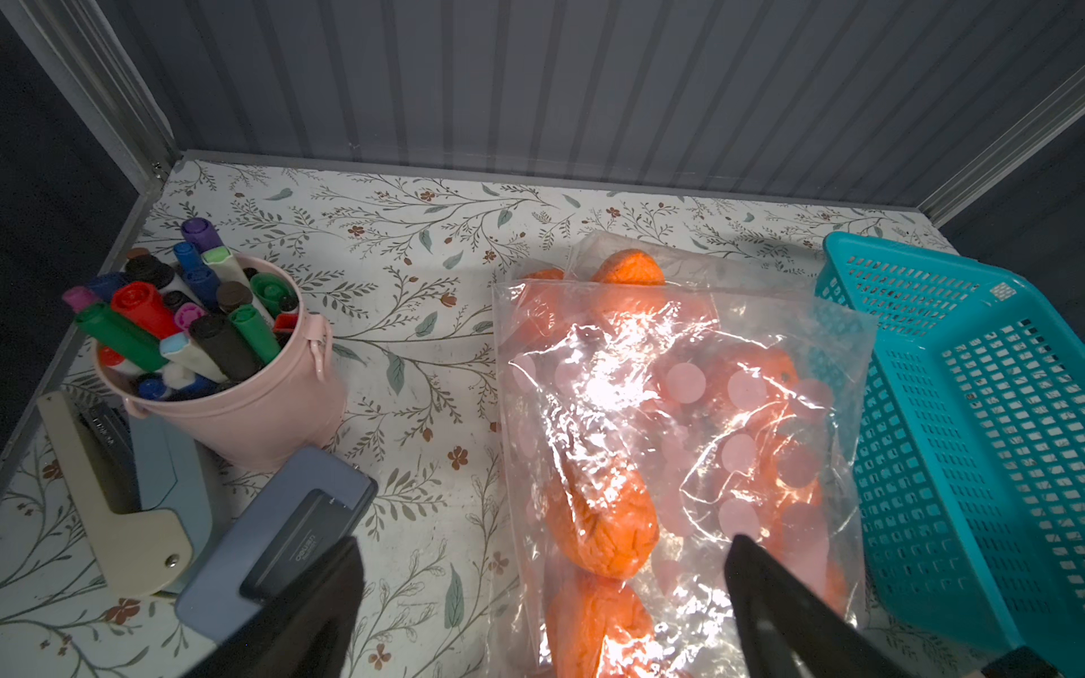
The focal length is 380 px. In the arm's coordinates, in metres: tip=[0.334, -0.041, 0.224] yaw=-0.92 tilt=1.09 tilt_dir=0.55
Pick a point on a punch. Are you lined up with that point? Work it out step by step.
Punch: pixel (281, 528)
Going straight down, the gripper lands at: (486, 598)
Gap right in the image ~ -0.129 m
Gap up in the image ~ 0.030 m
Image right, in the arm's axes = (cos(yaw), sin(yaw)) = (cos(-0.92), sin(-0.92)) = (0.606, -0.796)
Image up, in the arm's axes = (-sin(yaw), cos(yaw)) = (0.796, 0.606)
Move = gap right * image right + gap up * image up = -0.129 * (0.606, -0.796) + 0.030 * (0.796, 0.606) = (-0.054, 0.121) m
New position = tip + move = (0.334, -0.041) + (-0.054, 0.121) = (0.280, 0.080) m
Length of the move = sqrt((-0.054)**2 + 0.121**2) = 0.133 m
Lined up (within 0.02 m)? 0.133 >= 0.02, so no
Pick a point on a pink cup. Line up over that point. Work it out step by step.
Pink cup: pixel (251, 411)
Going straight down, the gripper lands at: (486, 598)
Gap right in the image ~ -0.144 m
Gap up in the image ~ 0.077 m
Image right, in the arm's axes = (cos(yaw), sin(yaw)) = (cos(-0.92), sin(-0.92)) = (0.606, -0.796)
Image up, in the arm's axes = (-sin(yaw), cos(yaw)) = (0.796, 0.606)
Move = gap right * image right + gap up * image up = -0.144 * (0.606, -0.796) + 0.077 * (0.796, 0.606) = (-0.026, 0.161) m
New position = tip + move = (0.334, -0.041) + (-0.026, 0.161) = (0.308, 0.120) m
Length of the move = sqrt((-0.026)**2 + 0.161**2) = 0.163 m
Lined up to begin with (within 0.02 m)? 0.163 >= 0.02, so no
